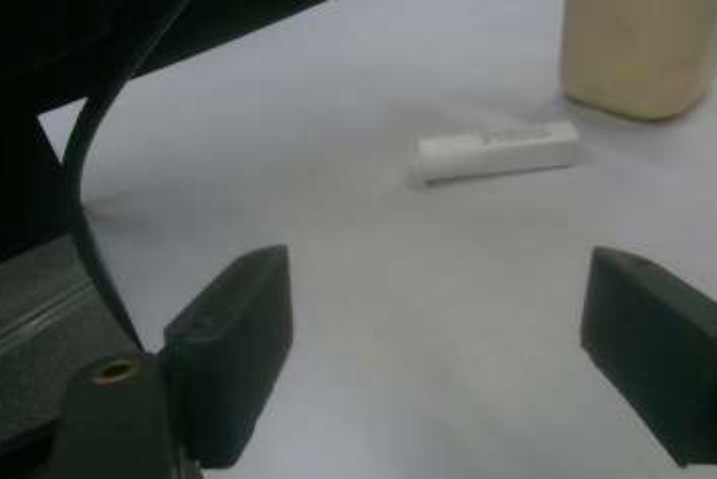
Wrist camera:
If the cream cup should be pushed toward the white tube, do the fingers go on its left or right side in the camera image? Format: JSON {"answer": "right"}
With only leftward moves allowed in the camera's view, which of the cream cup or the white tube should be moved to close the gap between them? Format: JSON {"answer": "the cream cup"}
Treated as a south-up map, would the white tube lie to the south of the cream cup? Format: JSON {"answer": "no"}
